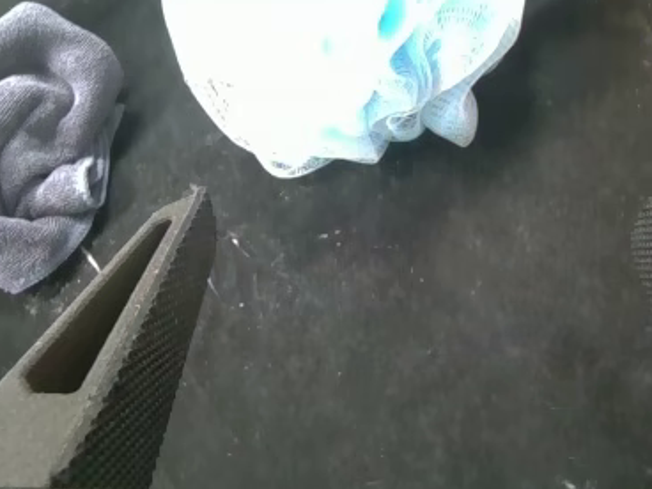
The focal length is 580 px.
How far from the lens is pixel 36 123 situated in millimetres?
287

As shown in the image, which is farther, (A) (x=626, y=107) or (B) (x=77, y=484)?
(A) (x=626, y=107)

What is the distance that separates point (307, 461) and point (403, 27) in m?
0.151

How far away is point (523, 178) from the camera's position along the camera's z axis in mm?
218

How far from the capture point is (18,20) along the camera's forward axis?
0.930 feet

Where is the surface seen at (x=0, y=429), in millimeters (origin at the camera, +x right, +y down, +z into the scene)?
(-43, 24, 80)

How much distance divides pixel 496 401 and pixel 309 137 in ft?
0.387

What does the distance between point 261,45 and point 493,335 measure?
13.0 centimetres

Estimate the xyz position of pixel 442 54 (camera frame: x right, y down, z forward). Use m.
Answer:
(0.039, -0.063, 0.189)

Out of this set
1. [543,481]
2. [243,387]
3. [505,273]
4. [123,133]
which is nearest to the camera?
[543,481]

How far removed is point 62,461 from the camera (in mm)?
75

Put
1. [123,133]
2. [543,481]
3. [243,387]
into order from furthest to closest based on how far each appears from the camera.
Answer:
[123,133] > [243,387] > [543,481]

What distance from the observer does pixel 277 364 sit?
0.225 metres

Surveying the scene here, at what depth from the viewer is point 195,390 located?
0.767 feet

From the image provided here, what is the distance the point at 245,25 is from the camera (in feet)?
0.673

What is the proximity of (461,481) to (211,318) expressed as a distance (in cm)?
11.9

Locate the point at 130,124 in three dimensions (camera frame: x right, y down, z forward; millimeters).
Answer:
(-102, -63, 314)

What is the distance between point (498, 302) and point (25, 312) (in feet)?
0.721

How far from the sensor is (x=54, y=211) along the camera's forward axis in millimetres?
280

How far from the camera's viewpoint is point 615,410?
173 millimetres

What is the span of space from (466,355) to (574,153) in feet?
0.293

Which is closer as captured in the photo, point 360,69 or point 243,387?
point 360,69
